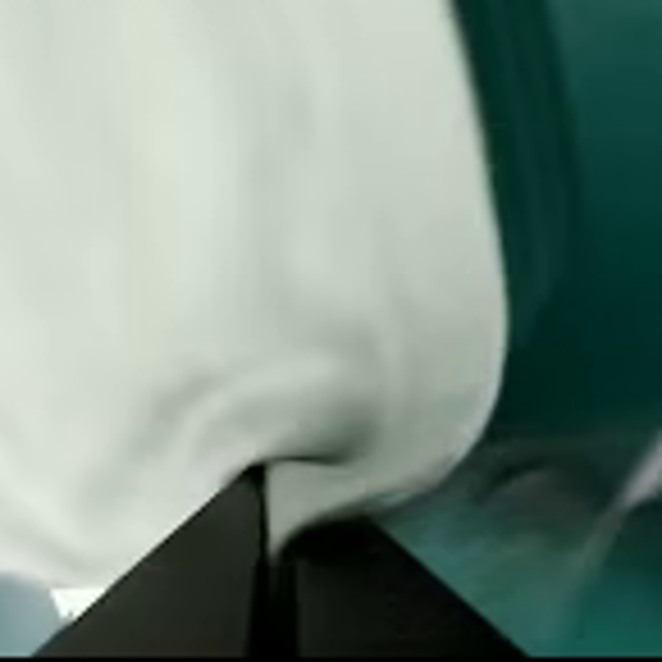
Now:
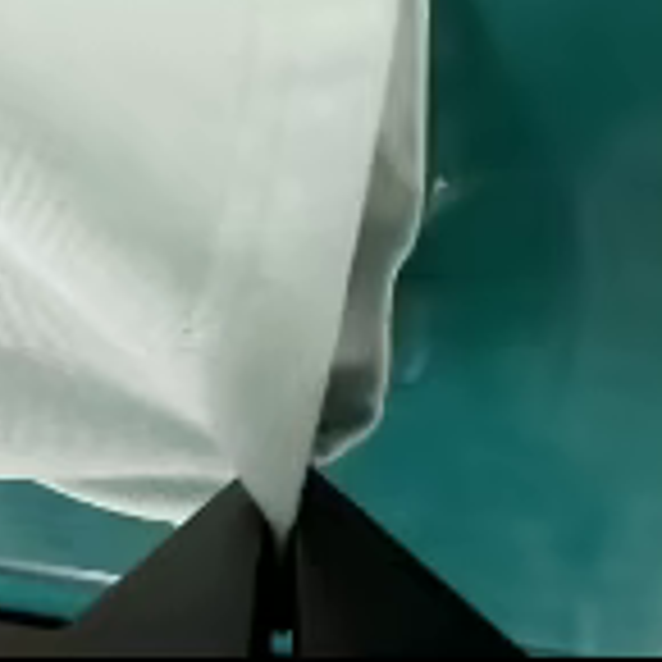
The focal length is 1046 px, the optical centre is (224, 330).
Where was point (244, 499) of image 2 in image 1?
on the gripper
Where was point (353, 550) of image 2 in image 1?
on the gripper
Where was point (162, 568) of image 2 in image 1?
on the gripper
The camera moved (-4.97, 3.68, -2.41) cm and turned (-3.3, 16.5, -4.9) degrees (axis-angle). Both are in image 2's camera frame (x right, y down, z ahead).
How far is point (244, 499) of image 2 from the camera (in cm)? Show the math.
In image 1: it moves with the camera, so can't triangulate
Estimated depth: about 17.6 cm
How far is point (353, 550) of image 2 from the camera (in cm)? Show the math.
In image 1: it moves with the camera, so can't triangulate
Estimated depth: about 15.2 cm
